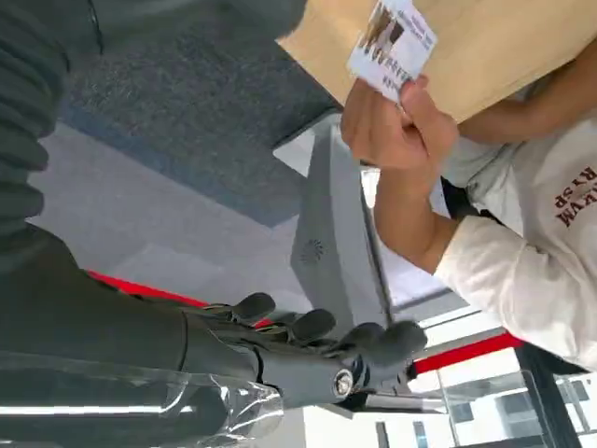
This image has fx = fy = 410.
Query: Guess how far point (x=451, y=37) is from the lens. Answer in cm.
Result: 44.1
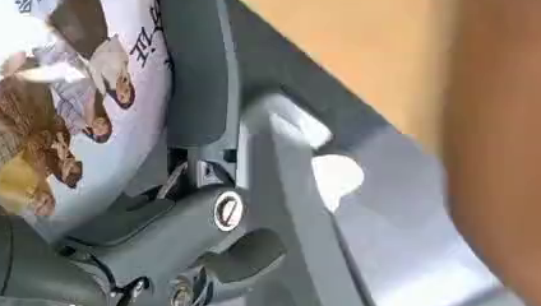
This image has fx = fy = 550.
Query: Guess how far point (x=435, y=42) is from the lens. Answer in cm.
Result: 41.0
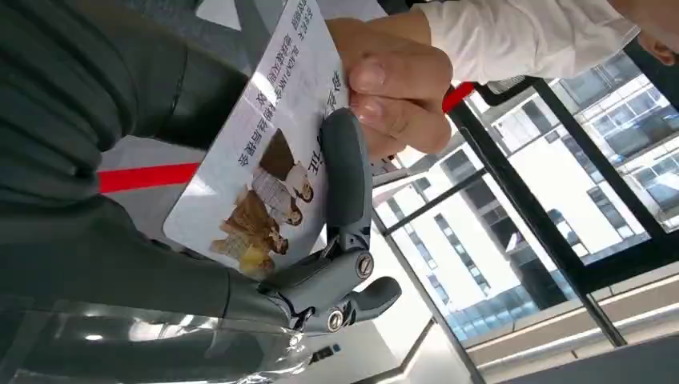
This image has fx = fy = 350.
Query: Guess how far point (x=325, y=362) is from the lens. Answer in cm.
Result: 334.2
